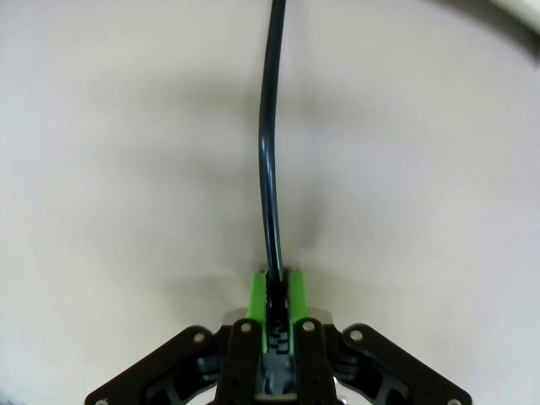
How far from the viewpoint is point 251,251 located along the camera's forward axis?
154mm

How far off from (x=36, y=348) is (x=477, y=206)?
1.095ft

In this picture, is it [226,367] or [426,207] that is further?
[426,207]

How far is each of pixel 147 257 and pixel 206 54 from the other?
0.11 meters

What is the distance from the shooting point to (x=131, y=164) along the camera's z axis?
5.65 inches

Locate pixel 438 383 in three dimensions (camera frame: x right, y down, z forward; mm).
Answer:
(49, 51, 69)

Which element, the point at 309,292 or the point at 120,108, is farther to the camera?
the point at 309,292

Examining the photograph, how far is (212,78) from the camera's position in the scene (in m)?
0.13

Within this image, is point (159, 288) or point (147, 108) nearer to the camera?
point (147, 108)

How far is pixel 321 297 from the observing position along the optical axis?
0.16m

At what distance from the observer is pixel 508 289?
162 millimetres

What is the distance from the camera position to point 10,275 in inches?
6.37

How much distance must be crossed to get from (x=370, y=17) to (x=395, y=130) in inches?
2.31

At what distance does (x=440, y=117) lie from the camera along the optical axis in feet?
0.45

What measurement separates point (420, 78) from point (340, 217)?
0.08 m

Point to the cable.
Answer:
(268, 152)

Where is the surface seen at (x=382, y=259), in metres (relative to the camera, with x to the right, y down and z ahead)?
(0.060, 0.027, 0.155)

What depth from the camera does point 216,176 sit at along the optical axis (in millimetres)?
145
